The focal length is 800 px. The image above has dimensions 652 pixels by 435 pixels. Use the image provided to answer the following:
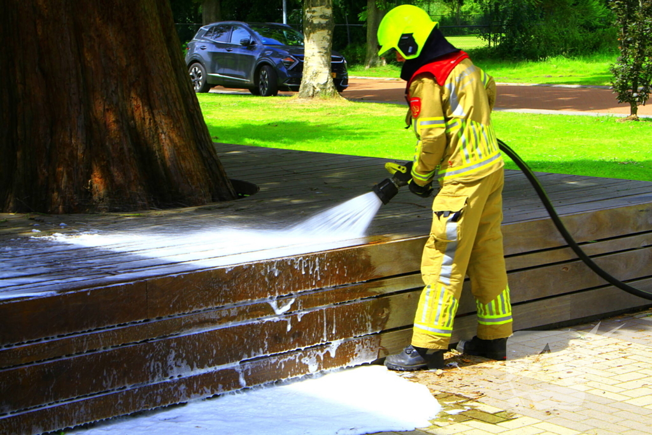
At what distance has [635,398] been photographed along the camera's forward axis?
3801 mm

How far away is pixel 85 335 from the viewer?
3.24m

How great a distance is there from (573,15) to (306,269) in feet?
74.4

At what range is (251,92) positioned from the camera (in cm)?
2070

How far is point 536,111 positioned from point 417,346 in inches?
482

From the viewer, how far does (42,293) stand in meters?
3.14

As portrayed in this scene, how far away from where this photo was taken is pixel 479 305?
14.2 feet

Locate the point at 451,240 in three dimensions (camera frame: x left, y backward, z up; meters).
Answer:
(-0.63, -3.96, -0.11)

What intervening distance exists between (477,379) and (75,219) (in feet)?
8.66

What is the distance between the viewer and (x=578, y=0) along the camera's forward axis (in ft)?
90.4

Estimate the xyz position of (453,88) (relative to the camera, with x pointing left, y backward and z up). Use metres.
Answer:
(-0.62, -3.90, 0.63)

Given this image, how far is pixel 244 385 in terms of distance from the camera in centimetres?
377

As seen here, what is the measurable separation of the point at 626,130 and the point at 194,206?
8856 millimetres

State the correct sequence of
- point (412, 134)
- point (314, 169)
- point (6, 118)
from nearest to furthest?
point (6, 118), point (314, 169), point (412, 134)

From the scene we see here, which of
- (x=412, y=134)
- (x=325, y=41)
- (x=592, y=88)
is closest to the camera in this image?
(x=412, y=134)

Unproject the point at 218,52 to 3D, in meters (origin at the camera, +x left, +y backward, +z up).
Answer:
(2.72, -20.06, 4.16)

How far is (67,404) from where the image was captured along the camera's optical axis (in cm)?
325

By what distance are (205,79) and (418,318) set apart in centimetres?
1756

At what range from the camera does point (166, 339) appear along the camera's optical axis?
3.48 metres

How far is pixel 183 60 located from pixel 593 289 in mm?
3304

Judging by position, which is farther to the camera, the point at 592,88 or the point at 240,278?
the point at 592,88

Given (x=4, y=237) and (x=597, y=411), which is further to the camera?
(x=4, y=237)

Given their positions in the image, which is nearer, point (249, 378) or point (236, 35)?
point (249, 378)
